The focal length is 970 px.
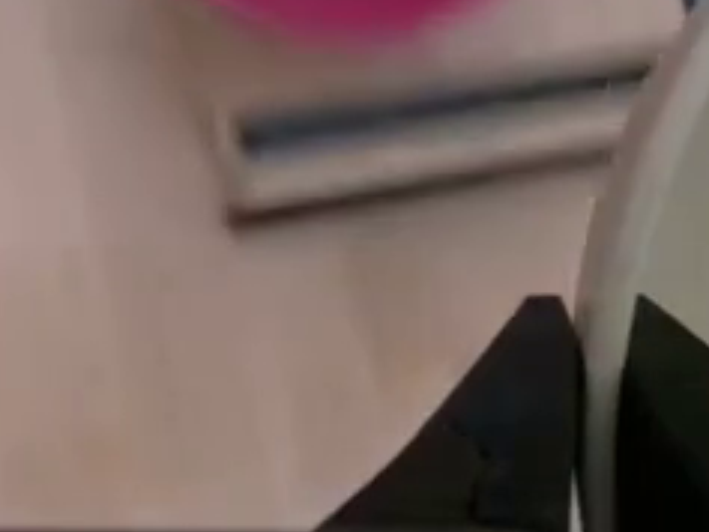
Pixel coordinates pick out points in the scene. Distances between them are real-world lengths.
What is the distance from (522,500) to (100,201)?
344mm

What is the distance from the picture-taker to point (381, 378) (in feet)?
1.307

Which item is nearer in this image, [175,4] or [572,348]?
[572,348]

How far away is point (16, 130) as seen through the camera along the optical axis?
38.4 cm

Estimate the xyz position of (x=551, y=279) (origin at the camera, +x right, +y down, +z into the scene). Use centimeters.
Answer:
(8.5, 0.6, 41.3)

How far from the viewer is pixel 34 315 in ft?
1.249

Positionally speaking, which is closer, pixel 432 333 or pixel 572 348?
pixel 572 348

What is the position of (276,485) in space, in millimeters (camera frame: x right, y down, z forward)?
(-28, 83, 389)

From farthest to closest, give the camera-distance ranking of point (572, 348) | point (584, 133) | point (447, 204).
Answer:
1. point (447, 204)
2. point (584, 133)
3. point (572, 348)

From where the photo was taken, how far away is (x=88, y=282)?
0.384 meters

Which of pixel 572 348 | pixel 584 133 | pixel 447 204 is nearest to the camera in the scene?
pixel 572 348

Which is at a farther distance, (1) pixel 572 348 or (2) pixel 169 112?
(2) pixel 169 112

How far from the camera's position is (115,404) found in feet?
1.255

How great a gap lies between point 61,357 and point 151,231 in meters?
0.056

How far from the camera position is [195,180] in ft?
1.291

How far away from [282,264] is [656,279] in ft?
0.953

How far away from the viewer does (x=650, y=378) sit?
0.265 feet

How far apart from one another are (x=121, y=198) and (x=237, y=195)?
45 mm

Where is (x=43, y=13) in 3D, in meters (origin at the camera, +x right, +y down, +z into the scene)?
(-0.121, -0.100, 0.389)

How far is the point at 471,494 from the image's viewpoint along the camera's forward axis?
0.209 feet

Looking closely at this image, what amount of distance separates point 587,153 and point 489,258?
62 mm

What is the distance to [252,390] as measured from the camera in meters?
0.391

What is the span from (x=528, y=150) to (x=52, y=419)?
20.3 centimetres
